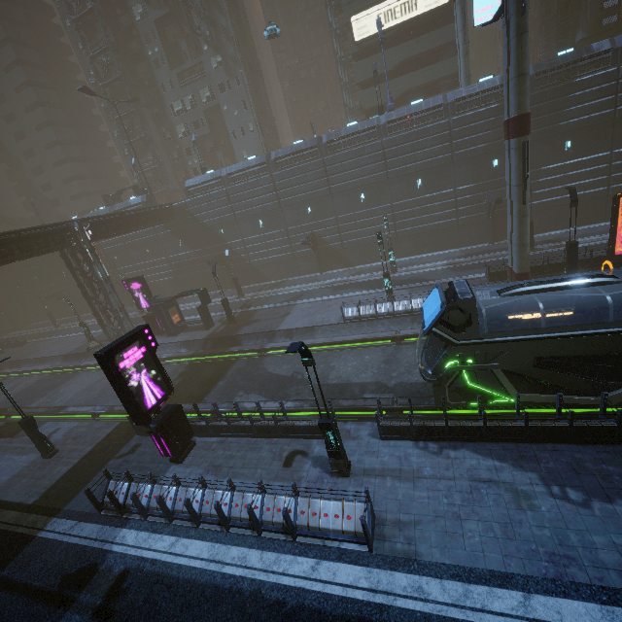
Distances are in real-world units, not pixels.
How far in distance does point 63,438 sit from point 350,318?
1913 centimetres

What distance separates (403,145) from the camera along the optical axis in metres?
29.7

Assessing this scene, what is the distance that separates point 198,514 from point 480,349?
446 inches

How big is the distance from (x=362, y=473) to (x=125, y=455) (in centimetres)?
1176

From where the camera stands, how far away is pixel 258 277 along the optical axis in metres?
40.2

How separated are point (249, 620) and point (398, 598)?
3.83 metres

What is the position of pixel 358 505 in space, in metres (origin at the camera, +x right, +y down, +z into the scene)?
(1.39, 5.75, 9.18)

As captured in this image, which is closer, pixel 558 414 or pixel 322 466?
pixel 558 414

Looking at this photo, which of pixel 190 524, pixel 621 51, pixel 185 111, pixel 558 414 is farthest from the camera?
pixel 185 111

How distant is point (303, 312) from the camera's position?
26750 millimetres

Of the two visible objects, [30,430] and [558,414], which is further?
[30,430]

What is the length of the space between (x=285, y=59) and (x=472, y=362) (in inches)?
2909

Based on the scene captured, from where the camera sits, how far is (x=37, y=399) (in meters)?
26.9

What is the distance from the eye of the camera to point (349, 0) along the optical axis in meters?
35.1

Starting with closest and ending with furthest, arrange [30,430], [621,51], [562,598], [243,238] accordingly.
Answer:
[562,598], [30,430], [621,51], [243,238]

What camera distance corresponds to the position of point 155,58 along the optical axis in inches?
1797

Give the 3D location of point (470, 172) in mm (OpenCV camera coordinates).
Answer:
(15076, -13060, 29328)

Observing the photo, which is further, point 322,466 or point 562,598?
point 322,466

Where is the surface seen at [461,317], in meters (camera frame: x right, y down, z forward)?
(5.32, 0.22, 11.02)

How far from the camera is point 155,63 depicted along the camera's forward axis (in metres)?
45.9

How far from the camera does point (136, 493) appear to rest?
1123cm

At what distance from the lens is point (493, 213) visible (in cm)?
2902

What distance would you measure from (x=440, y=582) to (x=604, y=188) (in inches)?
1352
